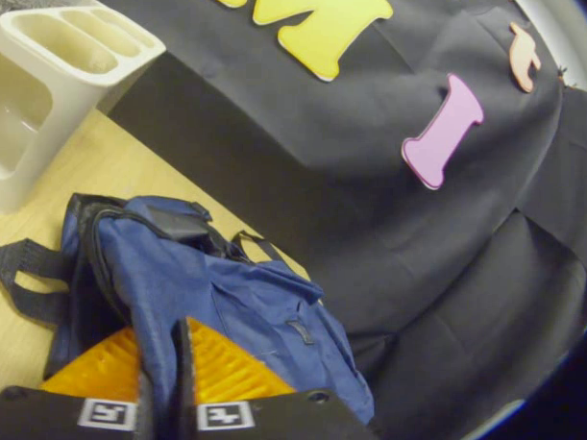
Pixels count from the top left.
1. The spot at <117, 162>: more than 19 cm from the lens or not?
Yes.
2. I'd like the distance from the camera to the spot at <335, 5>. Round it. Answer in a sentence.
The spot at <335, 5> appears at a camera distance of 53 cm.
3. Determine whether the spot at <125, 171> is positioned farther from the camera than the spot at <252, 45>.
No.
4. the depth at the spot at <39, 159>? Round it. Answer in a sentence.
The depth of the spot at <39, 159> is 17 cm.
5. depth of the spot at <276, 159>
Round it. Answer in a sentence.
The spot at <276, 159> is at a depth of 64 cm.
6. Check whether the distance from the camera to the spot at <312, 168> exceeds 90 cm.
No.
